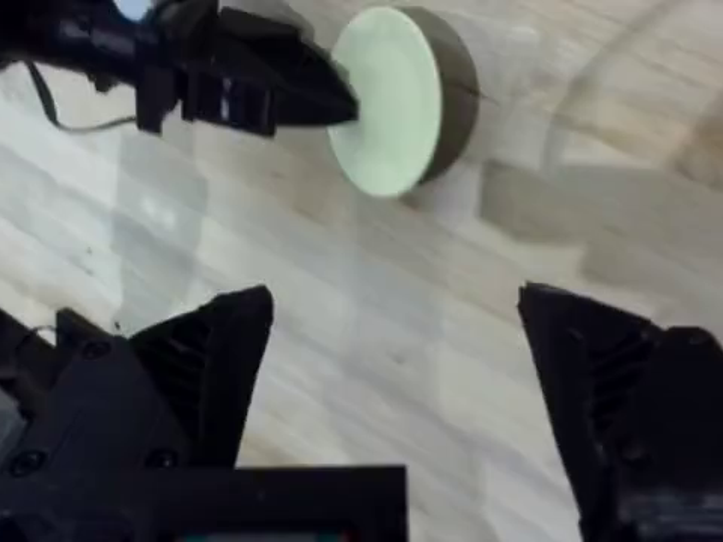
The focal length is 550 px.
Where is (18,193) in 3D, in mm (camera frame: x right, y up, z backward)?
(-367, 84, -612)

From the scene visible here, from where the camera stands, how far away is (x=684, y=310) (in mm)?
323

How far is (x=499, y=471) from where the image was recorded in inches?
16.81

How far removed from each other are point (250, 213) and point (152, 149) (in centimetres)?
11.3

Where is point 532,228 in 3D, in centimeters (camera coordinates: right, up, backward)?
(11.1, 2.8, -35.2)

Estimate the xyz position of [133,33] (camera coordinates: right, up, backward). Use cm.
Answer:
(-12.7, 13.3, -31.4)

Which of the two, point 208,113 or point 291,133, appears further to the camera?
point 291,133

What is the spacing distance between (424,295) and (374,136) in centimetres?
12.2

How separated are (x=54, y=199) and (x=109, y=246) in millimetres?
81

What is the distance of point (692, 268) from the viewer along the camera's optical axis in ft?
1.029

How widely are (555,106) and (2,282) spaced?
667 millimetres

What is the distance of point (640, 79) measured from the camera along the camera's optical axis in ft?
0.969

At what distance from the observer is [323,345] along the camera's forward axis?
473 millimetres

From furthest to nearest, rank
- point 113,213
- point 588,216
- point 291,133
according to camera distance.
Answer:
point 113,213
point 291,133
point 588,216

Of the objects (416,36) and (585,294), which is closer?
(416,36)

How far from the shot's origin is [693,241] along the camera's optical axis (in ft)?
1.012

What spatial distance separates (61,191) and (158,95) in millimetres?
323

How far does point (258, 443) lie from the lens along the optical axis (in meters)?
0.558

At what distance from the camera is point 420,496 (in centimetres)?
47.5

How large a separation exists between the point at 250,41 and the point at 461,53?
0.434 ft

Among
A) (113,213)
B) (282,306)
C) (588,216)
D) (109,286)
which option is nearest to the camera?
(588,216)

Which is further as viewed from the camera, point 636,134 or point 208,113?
point 208,113

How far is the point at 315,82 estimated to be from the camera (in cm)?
35.2
